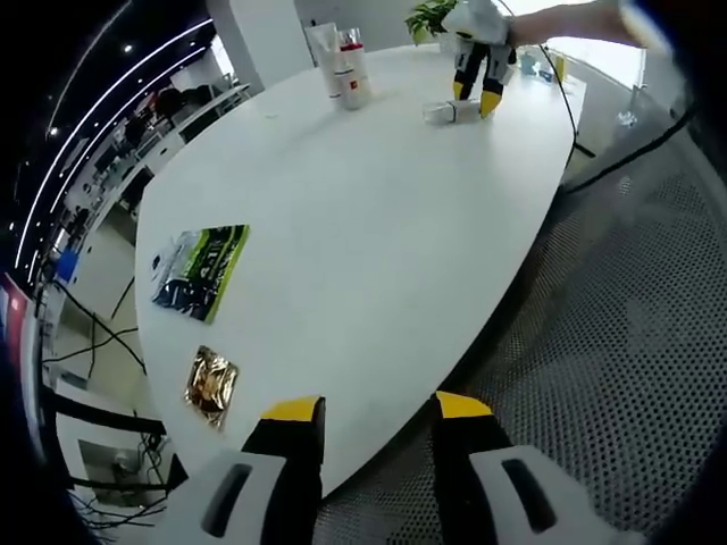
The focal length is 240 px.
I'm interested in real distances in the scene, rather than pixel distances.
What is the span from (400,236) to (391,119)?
9.37 inches

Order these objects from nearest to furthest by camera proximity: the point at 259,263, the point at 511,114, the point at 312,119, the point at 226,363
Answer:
the point at 226,363 < the point at 259,263 < the point at 511,114 < the point at 312,119

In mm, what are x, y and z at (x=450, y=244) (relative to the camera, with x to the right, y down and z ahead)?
(60, -34, 182)

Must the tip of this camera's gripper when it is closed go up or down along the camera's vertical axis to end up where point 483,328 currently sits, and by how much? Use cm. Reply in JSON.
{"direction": "up", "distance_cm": 2.3}

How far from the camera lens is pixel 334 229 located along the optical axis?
210 mm

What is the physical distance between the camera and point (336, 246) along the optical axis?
20.0 centimetres

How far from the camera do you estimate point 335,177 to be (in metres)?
0.25

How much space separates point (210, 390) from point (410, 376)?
0.555ft

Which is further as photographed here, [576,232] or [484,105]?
[484,105]

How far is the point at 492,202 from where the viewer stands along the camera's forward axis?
19.5cm

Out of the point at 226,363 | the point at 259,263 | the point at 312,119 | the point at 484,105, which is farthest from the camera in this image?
the point at 312,119

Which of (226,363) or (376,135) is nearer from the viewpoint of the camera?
(226,363)

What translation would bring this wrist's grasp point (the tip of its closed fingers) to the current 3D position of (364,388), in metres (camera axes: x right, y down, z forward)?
(-0.004, 0.015, 0.021)

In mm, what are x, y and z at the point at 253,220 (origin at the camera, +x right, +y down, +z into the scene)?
(-137, -76, 242)

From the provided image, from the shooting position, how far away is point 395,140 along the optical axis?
266 millimetres

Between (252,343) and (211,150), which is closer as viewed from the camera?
(252,343)

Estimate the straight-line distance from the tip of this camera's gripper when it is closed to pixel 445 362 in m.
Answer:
0.05

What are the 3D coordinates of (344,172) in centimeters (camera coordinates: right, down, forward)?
(-3.4, -13.1, 24.9)

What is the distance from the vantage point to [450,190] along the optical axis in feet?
0.69

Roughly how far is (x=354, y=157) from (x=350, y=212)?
0.326 feet

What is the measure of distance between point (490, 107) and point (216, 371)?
1.491 ft

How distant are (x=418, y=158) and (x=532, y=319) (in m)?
0.20

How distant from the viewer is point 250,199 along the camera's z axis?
26.5 centimetres

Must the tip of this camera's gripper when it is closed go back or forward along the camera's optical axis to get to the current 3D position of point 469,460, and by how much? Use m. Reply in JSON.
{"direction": "back", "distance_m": 0.072}

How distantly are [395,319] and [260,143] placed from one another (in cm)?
41.5

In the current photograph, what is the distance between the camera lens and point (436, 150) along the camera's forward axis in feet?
0.80

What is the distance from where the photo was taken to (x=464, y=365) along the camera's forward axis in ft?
0.47
